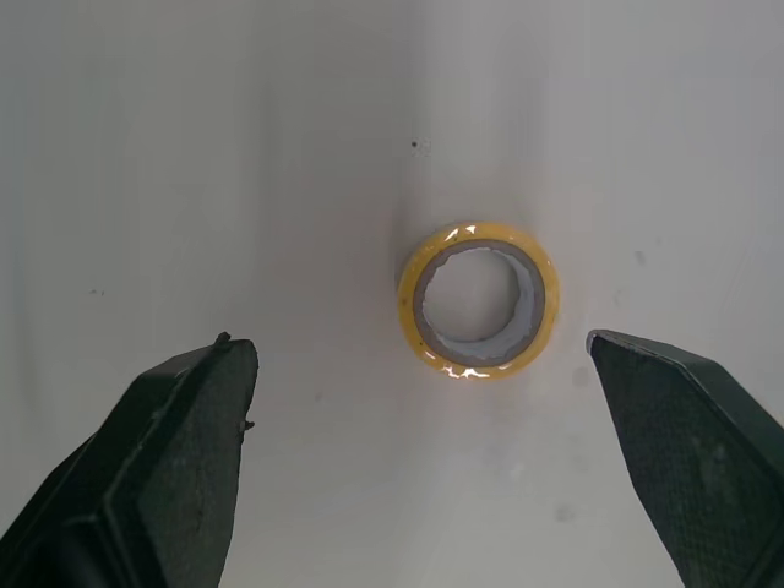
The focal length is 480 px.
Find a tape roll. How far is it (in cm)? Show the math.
Position in the image: (494, 358)
Edge pixels: (398, 301), (559, 301)
Size in the image = 559 - 398 = 161 px
Real size ≈ 4.4 cm
Depth = focal length × real size / size in the image = 480 × 4.4 / 161 = 13.1 cm
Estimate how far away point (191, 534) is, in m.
0.07
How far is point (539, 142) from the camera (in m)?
0.13
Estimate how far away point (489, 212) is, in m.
0.14
